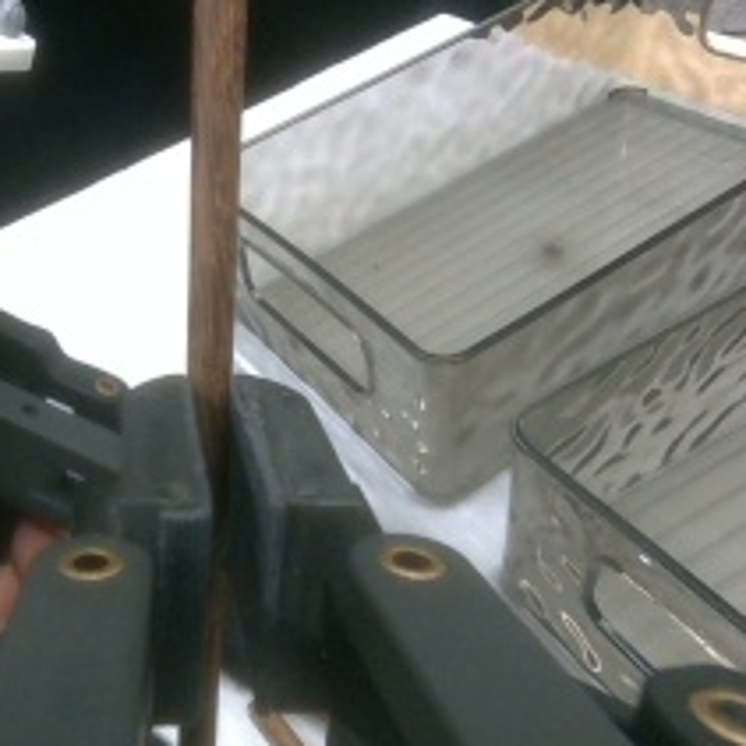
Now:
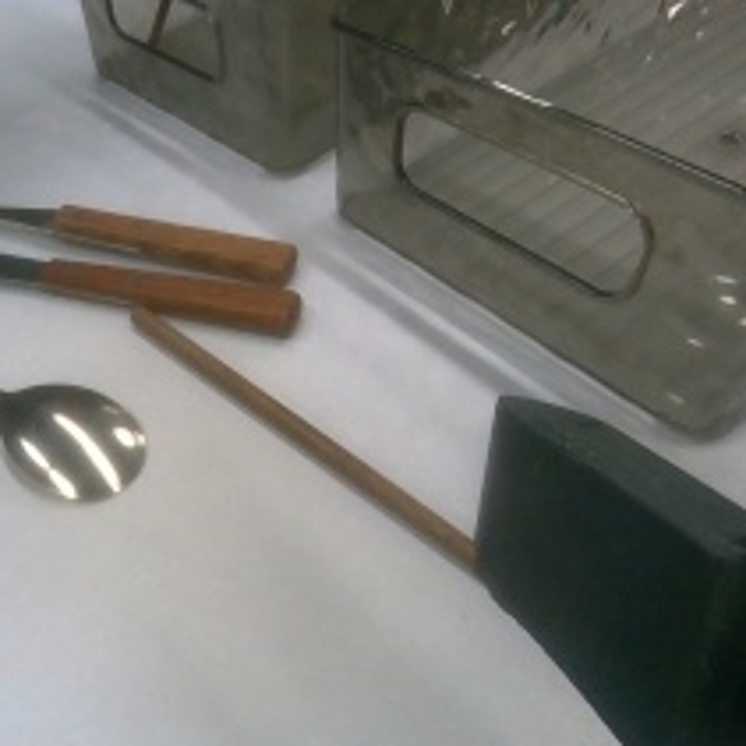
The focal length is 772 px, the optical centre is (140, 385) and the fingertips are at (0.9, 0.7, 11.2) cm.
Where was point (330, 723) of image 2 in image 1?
out of view
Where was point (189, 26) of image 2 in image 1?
[333, 331]
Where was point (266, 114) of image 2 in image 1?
[423, 445]
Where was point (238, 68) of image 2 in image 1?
[390, 393]
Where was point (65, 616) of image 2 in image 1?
out of view
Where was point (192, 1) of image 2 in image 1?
[339, 316]
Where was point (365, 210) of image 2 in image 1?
[539, 599]
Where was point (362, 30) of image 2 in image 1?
[549, 458]
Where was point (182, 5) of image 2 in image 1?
[327, 313]
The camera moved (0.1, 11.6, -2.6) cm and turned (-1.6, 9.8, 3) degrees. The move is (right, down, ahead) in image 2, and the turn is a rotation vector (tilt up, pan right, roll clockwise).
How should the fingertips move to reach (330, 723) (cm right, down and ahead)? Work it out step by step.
Match in image 1: out of view, so can't triangulate
Estimated depth ≈ 18.1 cm
Right of the camera = (x - centre x) · depth / focal length = (330 - 140) · 18.1 / 772 = 4.5 cm
Down from the camera = (y - centre y) · depth / focal length = (723 - 385) · 18.1 / 772 = 7.9 cm
From the fingertips = (right, down, depth) - fingertips = (4.5, 7.9, 18.1) - (0.9, 0.7, 11.2) = (3.6, 7.2, 6.9) cm
Is that point where the fingertips would close? no
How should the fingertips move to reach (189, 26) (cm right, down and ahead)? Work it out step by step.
Match in image 1: (333, 331)
Lens distortion: small
Corrected for the turn = (333, 331) rotated by (1.6, -9.8, -3) degrees = (194, 305)
Disparity in y = 305 - 26 = 279 px
Pixels from centre = 305 - 385 = -80 px
Depth = (focal length · move down - pixels from centre · move ahead) / disparity = (772 · 11.6 - (-80) · (-2.6)) / 279 = (8955.2 - 208) / 279 = 8747.2 / 279 = 31.4 cm
Right of the camera = (x - centre x) · depth / focal length = (189 - 140) · 31.4 / 772 = 2.0 cm
Down from the camera = (y - centre y) · depth / focal length = (26 - 385) · 31.4 / 772 = -14.6 cm
From the fingertips = (right, down, depth) - fingertips = (2.0, -14.6, 31.4) - (0.9, 0.7, 11.2) = (1.1, -15.3, 20.2) cm
Is that point where the fingertips would close? no
